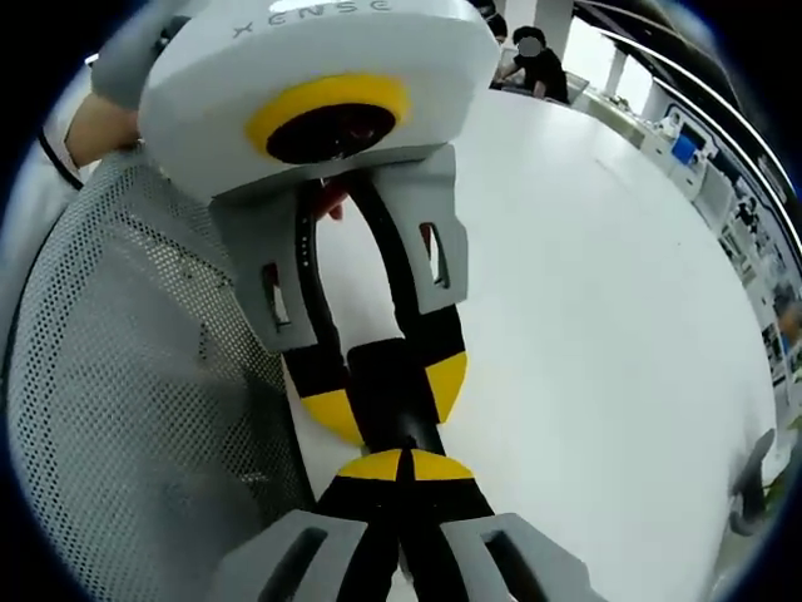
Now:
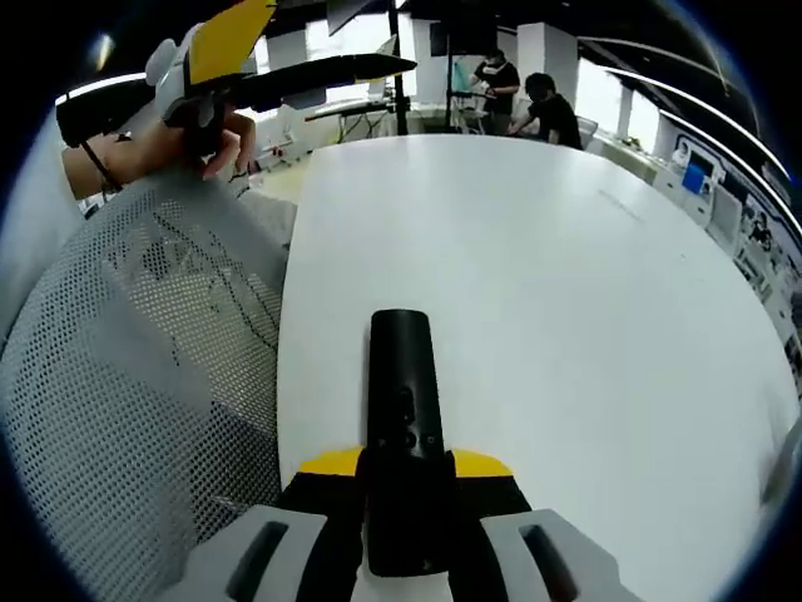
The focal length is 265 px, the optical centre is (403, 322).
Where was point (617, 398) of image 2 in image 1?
[607, 405]
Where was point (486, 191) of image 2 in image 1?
[480, 157]
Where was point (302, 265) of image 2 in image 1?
hidden
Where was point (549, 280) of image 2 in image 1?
[551, 275]
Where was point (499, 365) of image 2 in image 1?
[505, 379]
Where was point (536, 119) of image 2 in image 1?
[522, 69]
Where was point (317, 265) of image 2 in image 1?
hidden
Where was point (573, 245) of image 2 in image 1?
[572, 229]
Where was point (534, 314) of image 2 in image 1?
[537, 318]
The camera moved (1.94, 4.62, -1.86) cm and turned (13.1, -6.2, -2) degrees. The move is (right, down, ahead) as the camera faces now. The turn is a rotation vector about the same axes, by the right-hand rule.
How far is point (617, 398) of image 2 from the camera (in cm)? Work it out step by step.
Same point in image 1: (607, 405)
Lens distortion: too large to triangulate
Depth by eye: about 13.1 cm
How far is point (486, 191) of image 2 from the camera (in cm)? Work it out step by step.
Same point in image 1: (480, 157)
Lens distortion: too large to triangulate
Depth by eye: about 33.0 cm
